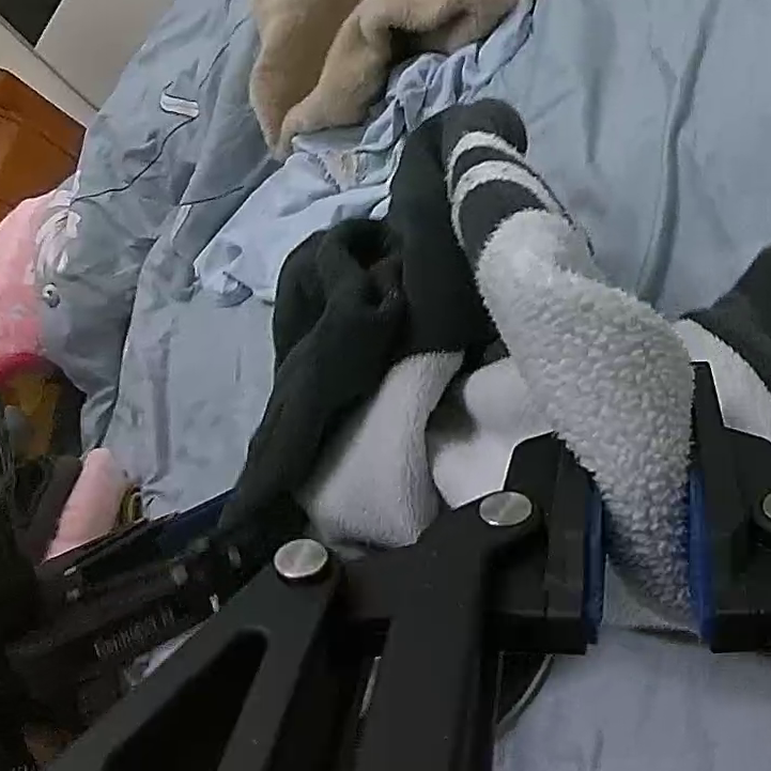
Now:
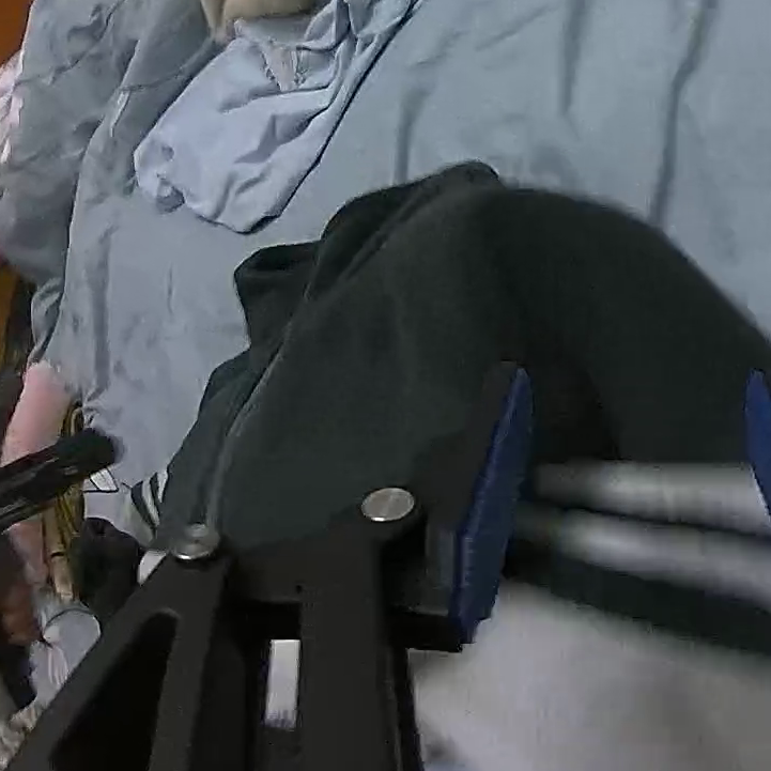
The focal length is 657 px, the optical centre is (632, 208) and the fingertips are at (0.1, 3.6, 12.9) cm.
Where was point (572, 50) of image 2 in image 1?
[592, 120]
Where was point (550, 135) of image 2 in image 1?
[581, 181]
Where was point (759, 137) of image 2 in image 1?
[739, 158]
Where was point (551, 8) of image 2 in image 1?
[573, 92]
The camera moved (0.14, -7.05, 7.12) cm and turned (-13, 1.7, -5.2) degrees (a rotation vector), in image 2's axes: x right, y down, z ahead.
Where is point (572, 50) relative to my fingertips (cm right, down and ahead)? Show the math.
In image 1: (592, 120)
Lens distortion: small
Corrected for the turn = (592, 120) rotated by (13, -1.7, 5.2) degrees = (585, -44)
Parallax in y = -44 - 50 = -94 px
Pixels from centre = -44 - 208 = -252 px
Depth = (focal length · move down - pixels from centre · move ahead) / parallax = (657 · (-7.05) - (-252) · 7.12) / (-94) = (-4631.85 - (-1794.24)) / (-94) = -2837.61 / (-94) = 30.2 cm
Right of the camera = (x - centre x) · depth / focal length = (572 - 632) · 30.2 / 657 = -2.8 cm
Down from the camera = (y - centre y) · depth / focal length = (50 - 208) · 30.2 / 657 = -7.3 cm
Offset = (right, down, depth) - fingertips = (-2.8, -7.3, 30.2) - (0.1, 3.6, 12.9) = (-2.9, -10.9, 17.3) cm
Between the fingers? no
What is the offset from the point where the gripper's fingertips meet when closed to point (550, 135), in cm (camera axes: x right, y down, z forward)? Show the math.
In image 1: (581, 181)
Lens distortion: small
Corrected for the turn = (581, 181) rotated by (13, -1.7, 5.2) degrees = (569, 22)
Parallax in y = 22 - 135 = -113 px
Pixels from centre = 22 - 208 = -186 px
Depth = (focal length · move down - pixels from centre · move ahead) / parallax = (657 · (-7.05) - (-186) · 7.12) / (-113) = (-4631.85 - (-1324.32)) / (-113) = -3307.53 / (-113) = 29.3 cm
Right of the camera = (x - centre x) · depth / focal length = (550 - 632) · 29.3 / 657 = -3.7 cm
Down from the camera = (y - centre y) · depth / focal length = (135 - 208) · 29.3 / 657 = -3.3 cm
Offset = (right, down, depth) - fingertips = (-3.7, -3.3, 29.3) - (0.1, 3.6, 12.9) = (-3.8, -6.9, 16.4) cm
Between the fingers? no
